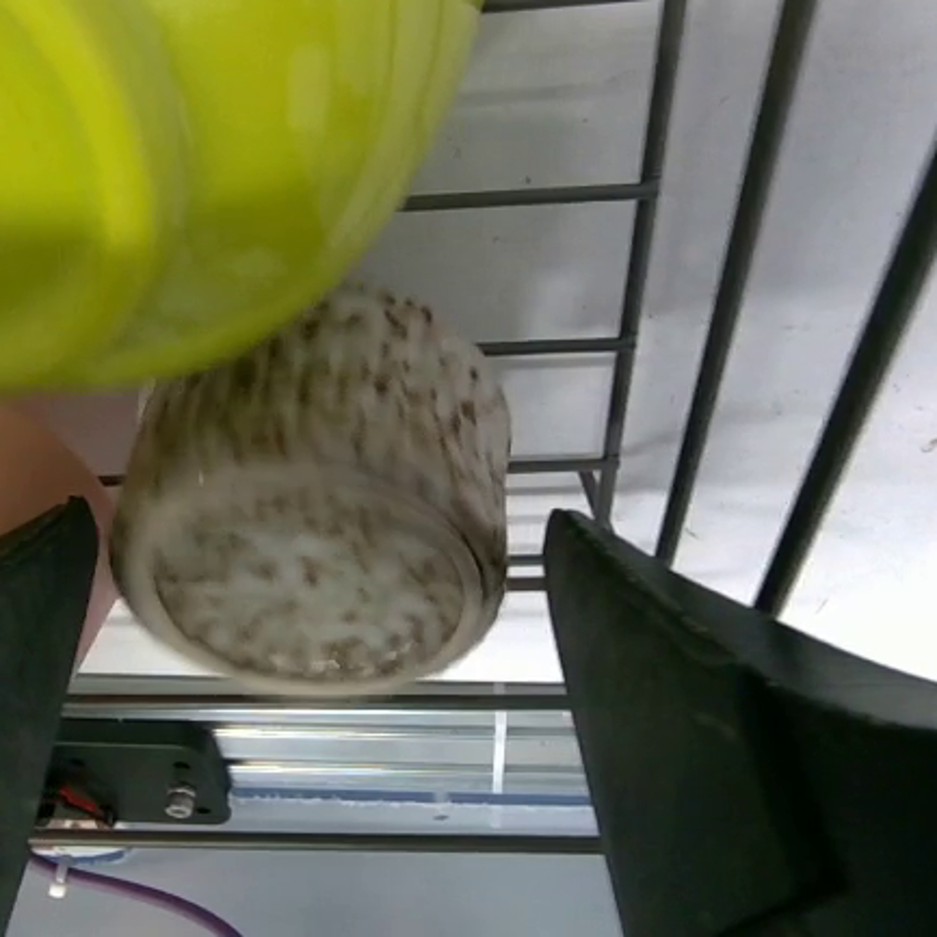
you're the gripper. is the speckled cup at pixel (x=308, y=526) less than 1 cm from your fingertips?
No.
